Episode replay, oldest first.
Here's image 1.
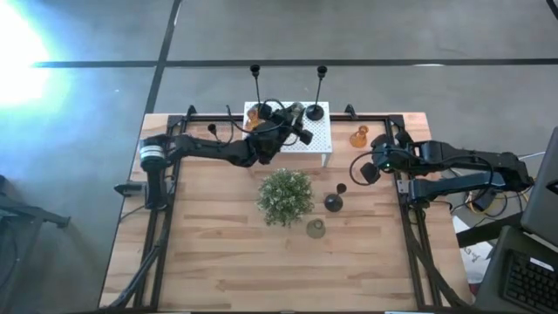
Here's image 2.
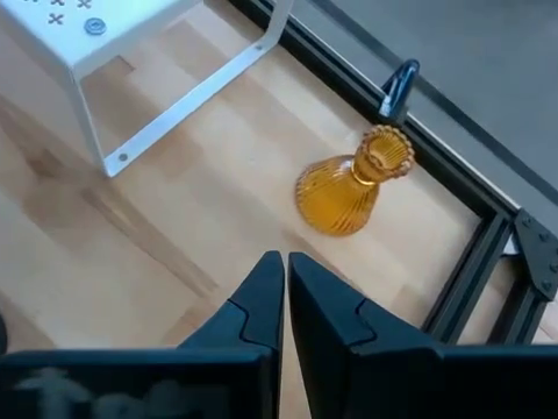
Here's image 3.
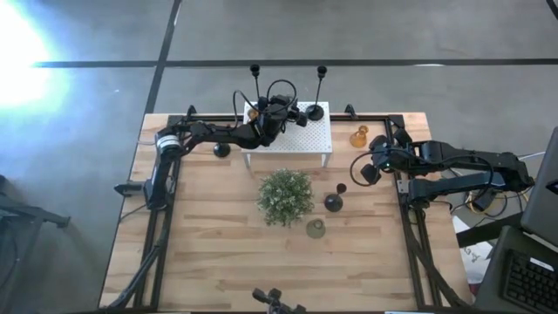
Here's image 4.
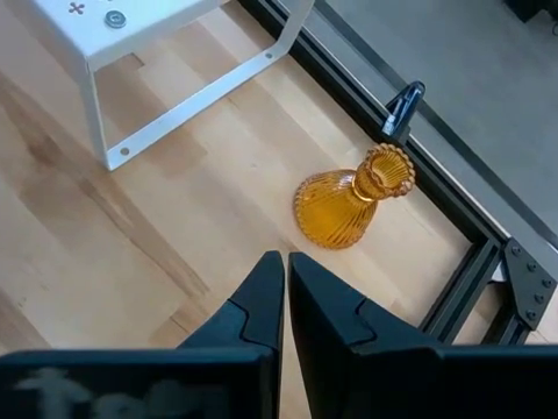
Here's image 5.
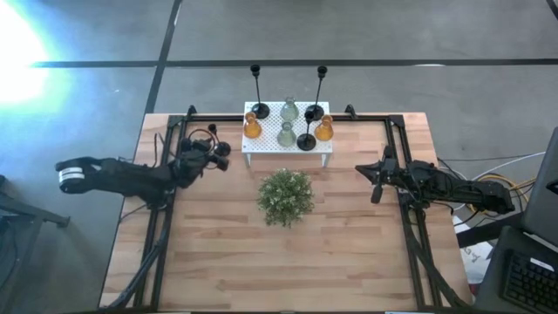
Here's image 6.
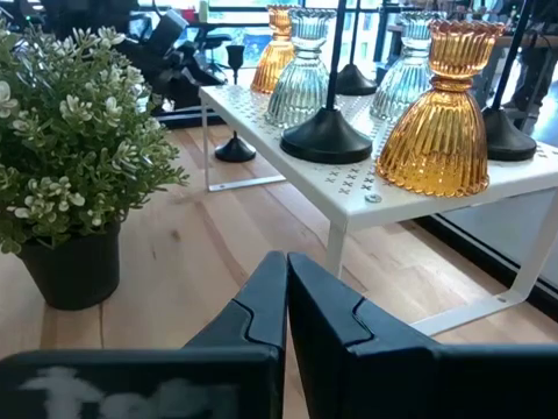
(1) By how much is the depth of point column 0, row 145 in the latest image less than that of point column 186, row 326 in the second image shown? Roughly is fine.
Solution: 5 cm
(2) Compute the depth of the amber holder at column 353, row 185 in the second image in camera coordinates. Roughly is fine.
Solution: 29 cm
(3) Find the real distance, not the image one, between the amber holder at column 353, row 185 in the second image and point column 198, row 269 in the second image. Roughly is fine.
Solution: 13 cm
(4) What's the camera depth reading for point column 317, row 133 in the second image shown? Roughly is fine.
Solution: 36 cm
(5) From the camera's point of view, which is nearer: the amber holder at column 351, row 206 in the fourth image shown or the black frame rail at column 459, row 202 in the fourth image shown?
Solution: the amber holder
